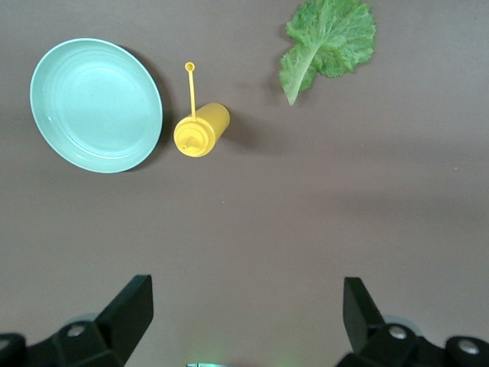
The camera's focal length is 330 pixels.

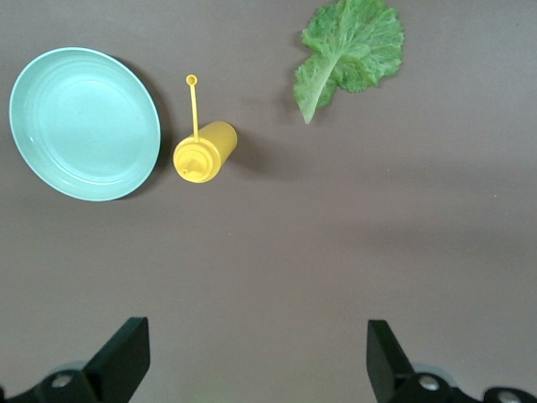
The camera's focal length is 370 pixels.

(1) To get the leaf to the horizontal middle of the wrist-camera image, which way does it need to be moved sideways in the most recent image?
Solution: left
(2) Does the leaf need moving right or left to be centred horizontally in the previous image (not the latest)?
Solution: left
